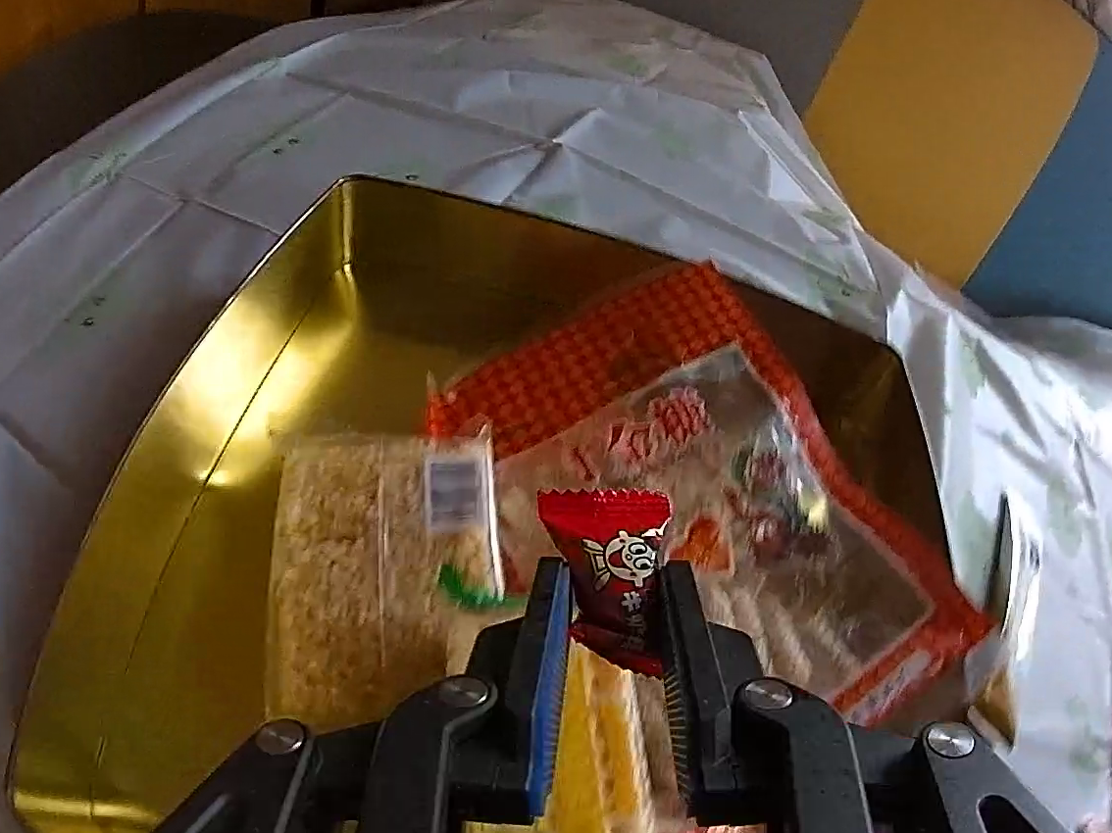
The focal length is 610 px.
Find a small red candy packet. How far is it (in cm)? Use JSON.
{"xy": [611, 553], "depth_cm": 11.5}
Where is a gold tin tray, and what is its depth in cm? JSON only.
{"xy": [243, 371], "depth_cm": 20.2}
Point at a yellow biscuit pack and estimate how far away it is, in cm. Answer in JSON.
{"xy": [586, 803], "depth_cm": 12.7}
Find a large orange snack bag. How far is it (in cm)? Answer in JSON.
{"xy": [714, 460], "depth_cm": 22.0}
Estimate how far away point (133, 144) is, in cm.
28.2
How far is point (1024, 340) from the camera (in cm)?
83.9
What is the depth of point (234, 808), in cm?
5.1
